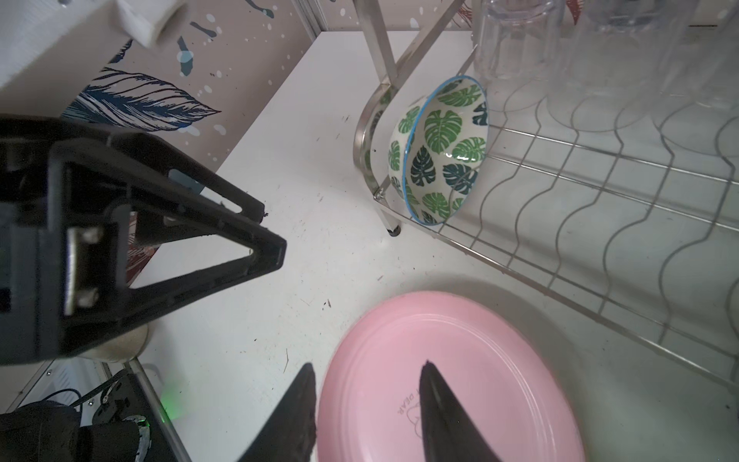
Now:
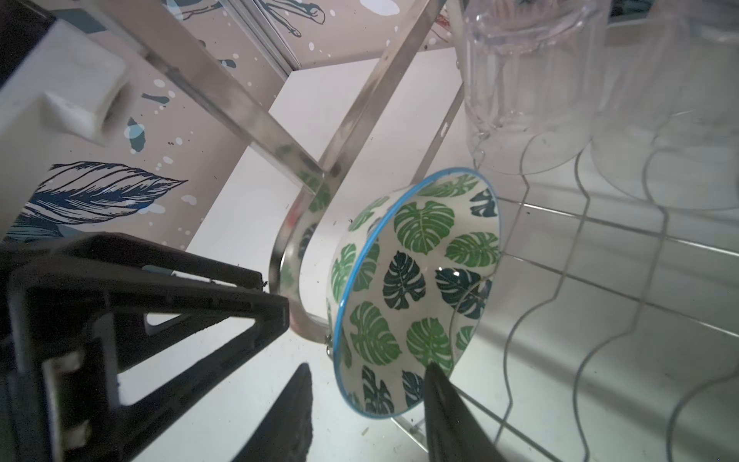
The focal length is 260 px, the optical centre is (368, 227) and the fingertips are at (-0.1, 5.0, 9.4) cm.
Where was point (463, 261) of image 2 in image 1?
[462, 158]
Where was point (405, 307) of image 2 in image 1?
[422, 185]
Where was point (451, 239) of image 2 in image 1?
[456, 143]
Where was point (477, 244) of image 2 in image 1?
[472, 146]
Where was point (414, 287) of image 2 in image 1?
[428, 174]
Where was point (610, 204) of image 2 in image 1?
[551, 129]
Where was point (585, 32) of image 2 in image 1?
[547, 19]
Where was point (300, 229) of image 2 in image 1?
[373, 114]
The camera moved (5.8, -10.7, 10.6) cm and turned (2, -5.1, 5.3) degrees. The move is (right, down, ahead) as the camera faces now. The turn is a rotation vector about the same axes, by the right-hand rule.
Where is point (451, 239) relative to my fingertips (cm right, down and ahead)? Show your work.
Match in image 1: (456, 143)
Lens distortion: small, but non-square pixels can throw off triangulation
Estimated depth ≈ 17.1 cm
Right of the camera = (x - centre x) × depth / focal length = (451 - 368) × 17.1 / 260 = 5.5 cm
Down from the camera = (y - centre y) × depth / focal length = (239 - 227) × 17.1 / 260 = 0.8 cm
From the fingertips = (right, down, depth) - fingertips = (5.5, 0.8, 17.1) - (-0.1, 5.0, 9.4) = (5.6, -4.2, 7.7) cm
Would closing now pinch that exact spot? no
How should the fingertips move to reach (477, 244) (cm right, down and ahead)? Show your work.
Match in image 1: (472, 146)
Lens distortion: small, but non-square pixels can throw off triangulation
Estimated depth ≈ 16.6 cm
Right of the camera = (x - centre x) × depth / focal length = (477 - 368) × 16.6 / 260 = 7.0 cm
Down from the camera = (y - centre y) × depth / focal length = (244 - 227) × 16.6 / 260 = 1.1 cm
From the fingertips = (right, down, depth) - fingertips = (7.0, 1.1, 16.6) - (-0.1, 5.0, 9.4) = (7.1, -3.9, 7.2) cm
Would closing now pinch that exact spot? no
